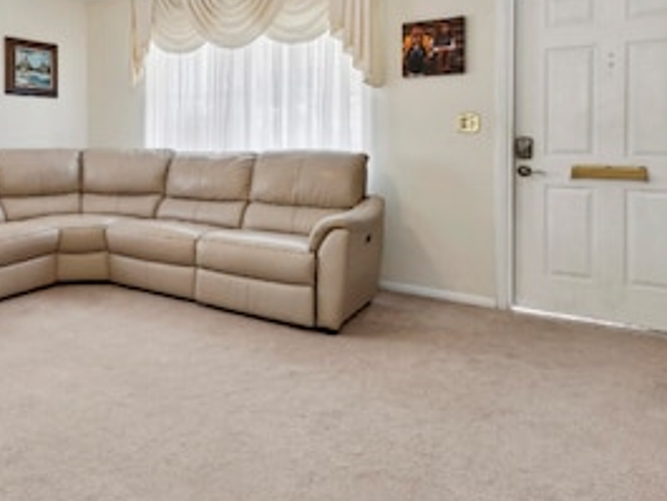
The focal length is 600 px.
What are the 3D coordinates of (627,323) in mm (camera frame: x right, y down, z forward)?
(1509, 335, 4142)

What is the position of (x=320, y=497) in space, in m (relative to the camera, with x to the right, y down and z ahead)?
(-0.09, 0.73, 2.05)

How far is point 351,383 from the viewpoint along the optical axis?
2.93 m

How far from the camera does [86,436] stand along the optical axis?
7.11 ft

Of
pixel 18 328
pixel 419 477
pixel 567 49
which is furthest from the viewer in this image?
pixel 567 49

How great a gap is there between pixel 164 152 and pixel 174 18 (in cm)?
116

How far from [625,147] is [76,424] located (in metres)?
3.31

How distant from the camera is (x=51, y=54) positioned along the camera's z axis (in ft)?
15.7

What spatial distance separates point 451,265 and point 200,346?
1.91m

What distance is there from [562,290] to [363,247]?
121 centimetres

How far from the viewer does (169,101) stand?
197 inches

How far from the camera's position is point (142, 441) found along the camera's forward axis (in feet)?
7.20

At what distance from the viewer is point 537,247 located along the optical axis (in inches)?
168

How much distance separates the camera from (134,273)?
4.10 metres

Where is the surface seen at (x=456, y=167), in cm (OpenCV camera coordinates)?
(72, -58, 428)

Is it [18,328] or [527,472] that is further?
[18,328]

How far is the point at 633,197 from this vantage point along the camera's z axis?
158 inches

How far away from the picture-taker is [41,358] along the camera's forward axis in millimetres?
2783

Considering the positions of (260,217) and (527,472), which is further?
(260,217)

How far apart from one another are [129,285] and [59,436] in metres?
2.12

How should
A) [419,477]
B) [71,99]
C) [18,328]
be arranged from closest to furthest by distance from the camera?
[419,477] < [18,328] < [71,99]

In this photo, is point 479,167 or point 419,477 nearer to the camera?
point 419,477

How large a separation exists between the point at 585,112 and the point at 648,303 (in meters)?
1.10
